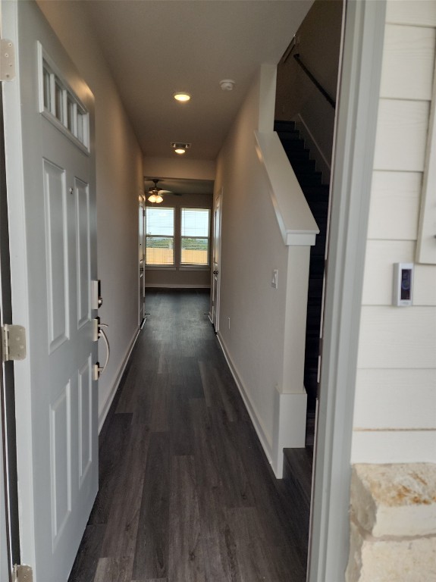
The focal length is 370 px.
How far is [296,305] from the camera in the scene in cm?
211

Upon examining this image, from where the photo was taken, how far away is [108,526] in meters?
1.79

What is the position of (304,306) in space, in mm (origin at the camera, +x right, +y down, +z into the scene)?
(491, 88, 2121)

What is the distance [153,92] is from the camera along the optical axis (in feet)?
11.2

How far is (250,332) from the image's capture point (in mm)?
3104

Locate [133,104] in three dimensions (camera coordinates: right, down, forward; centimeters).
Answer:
(-84, -186, 371)

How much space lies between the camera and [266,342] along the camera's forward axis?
254 centimetres

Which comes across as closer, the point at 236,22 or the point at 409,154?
the point at 409,154

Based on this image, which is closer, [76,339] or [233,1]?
[76,339]

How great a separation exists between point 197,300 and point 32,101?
26.0 ft

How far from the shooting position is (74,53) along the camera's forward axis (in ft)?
6.53

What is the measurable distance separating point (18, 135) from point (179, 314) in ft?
20.3

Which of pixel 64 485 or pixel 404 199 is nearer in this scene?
pixel 404 199

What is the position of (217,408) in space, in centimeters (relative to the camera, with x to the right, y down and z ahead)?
(-1, 98, 311)

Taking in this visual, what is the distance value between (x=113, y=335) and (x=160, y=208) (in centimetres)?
785

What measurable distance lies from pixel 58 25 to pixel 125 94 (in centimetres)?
183

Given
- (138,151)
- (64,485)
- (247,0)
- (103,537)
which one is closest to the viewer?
(64,485)

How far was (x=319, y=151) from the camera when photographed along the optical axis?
433cm

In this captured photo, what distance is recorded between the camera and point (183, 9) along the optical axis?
84.8 inches

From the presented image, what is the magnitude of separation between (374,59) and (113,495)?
7.26 ft

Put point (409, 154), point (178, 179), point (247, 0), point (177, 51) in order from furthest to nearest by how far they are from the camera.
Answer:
point (178, 179)
point (177, 51)
point (247, 0)
point (409, 154)

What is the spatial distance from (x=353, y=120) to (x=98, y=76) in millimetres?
2247

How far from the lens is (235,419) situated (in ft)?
9.58
